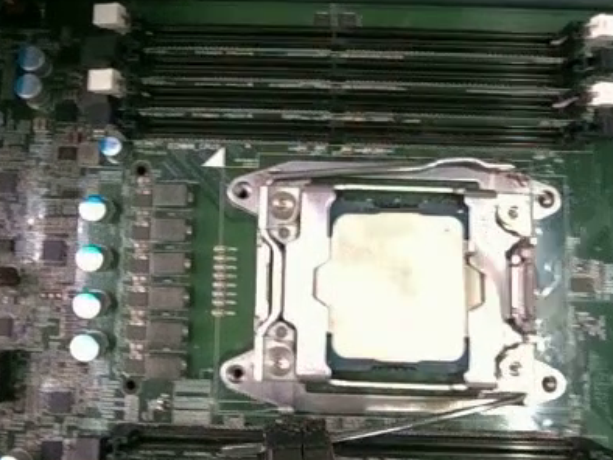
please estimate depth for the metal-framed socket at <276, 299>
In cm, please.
18.5 cm, roughly.
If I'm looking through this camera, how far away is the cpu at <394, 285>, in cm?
The camera is 18.4 cm from the cpu at <394, 285>.
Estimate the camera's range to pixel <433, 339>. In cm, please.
Pixel <433, 339> sits about 18.4 cm away.
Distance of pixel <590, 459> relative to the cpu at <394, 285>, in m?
Just about 0.074 m.
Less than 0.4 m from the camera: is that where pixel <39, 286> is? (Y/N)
Y.
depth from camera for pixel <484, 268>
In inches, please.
Pixel <484, 268> sits about 7.4 in away.
